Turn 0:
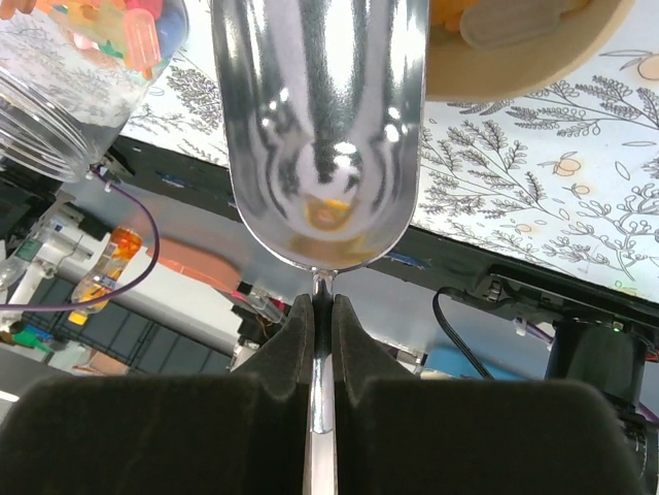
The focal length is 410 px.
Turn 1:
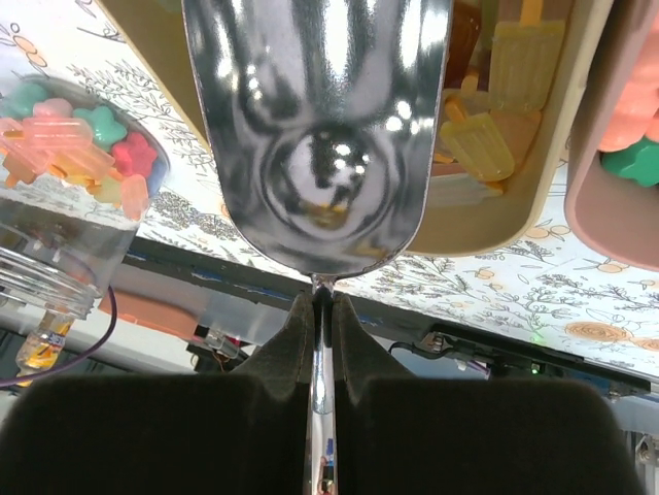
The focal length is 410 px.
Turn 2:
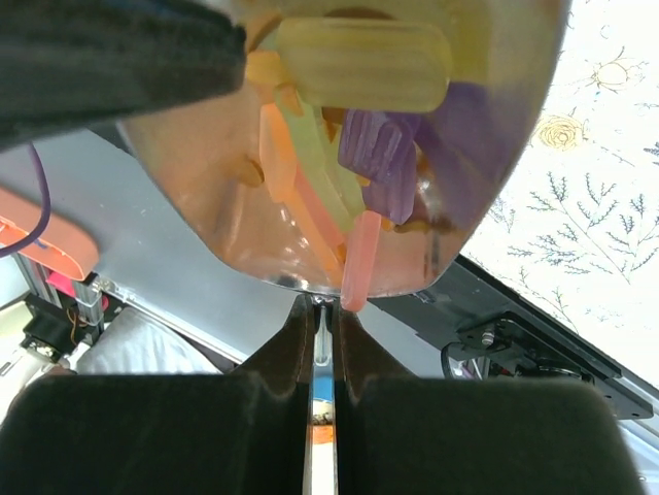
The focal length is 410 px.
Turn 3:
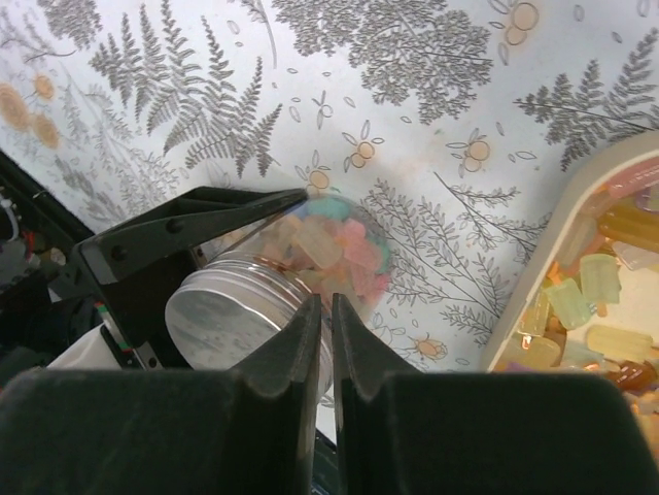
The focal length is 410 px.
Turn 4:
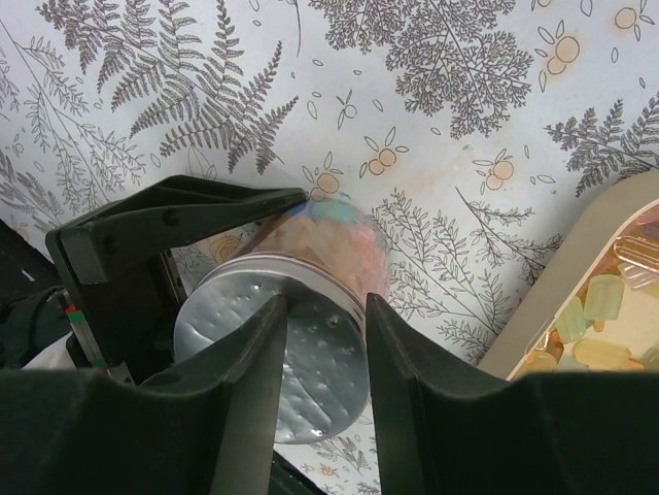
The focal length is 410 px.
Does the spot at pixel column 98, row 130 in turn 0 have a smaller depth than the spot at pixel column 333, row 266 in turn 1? Nope.
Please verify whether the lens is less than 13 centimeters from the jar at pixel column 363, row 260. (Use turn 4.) Nope.
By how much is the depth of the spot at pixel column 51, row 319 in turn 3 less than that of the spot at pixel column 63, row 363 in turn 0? 228.3 centimeters.
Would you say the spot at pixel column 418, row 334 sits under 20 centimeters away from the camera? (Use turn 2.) Nope.
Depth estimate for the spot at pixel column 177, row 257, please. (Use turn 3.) 24.7 centimeters.
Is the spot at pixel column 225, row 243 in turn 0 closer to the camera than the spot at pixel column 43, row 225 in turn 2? Nope.
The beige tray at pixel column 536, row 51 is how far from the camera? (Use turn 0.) 11.6 centimeters.
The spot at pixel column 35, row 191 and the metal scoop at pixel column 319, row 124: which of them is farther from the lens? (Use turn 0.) The spot at pixel column 35, row 191.
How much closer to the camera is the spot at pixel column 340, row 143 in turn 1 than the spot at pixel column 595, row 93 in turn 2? 10.0 centimeters.
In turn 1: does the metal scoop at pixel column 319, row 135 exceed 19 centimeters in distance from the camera Nope.
